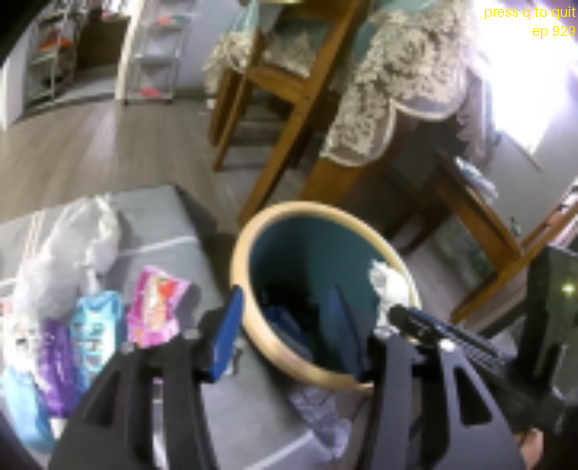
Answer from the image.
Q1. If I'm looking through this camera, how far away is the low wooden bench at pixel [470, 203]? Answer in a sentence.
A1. I'd say 41.7 cm.

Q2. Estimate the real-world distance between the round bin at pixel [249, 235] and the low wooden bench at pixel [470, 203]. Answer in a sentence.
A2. It's about 54.2 cm.

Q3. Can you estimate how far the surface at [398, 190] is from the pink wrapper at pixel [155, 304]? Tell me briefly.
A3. Estimated: 151.6 cm.

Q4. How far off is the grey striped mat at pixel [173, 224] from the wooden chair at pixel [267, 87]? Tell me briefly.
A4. Close to 41.2 cm.

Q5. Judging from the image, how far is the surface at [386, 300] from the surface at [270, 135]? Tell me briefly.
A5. Looks like 121.0 cm.

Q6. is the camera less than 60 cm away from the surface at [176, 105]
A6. No.

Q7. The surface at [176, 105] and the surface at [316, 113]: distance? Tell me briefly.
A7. Around 117.7 cm.

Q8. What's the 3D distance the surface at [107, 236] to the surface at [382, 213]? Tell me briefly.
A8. 106.5 cm

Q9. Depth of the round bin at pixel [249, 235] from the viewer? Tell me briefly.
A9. 24.0 cm, roughly.

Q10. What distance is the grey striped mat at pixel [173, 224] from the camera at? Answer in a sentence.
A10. I'd say 24.8 cm.

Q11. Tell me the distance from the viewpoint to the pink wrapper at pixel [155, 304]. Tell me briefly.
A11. 15.7 cm from the camera.

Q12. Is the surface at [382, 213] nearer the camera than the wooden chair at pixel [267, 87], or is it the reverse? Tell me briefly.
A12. Looks like the wooden chair at pixel [267, 87].

